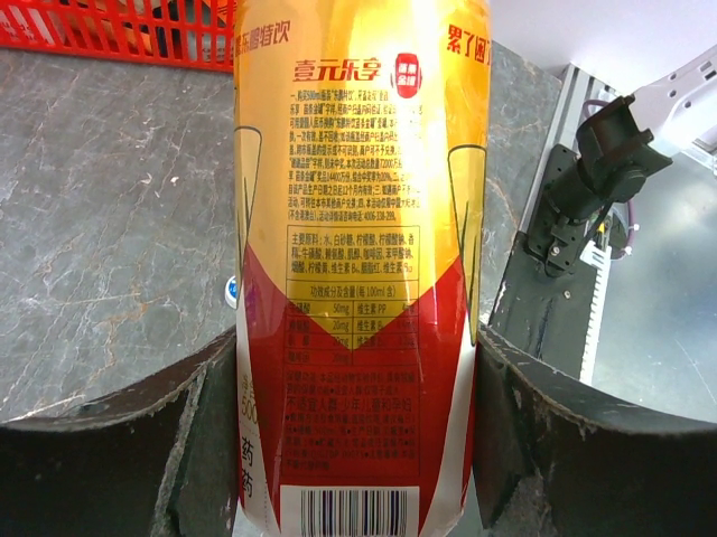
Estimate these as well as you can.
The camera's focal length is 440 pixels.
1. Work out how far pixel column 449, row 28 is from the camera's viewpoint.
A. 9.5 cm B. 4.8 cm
A
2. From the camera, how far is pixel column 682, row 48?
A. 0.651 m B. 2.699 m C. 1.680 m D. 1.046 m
A
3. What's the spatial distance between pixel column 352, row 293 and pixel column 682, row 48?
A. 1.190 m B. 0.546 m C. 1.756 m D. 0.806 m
D
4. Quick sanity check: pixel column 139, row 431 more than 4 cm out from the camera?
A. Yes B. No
A
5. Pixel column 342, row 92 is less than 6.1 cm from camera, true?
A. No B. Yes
A
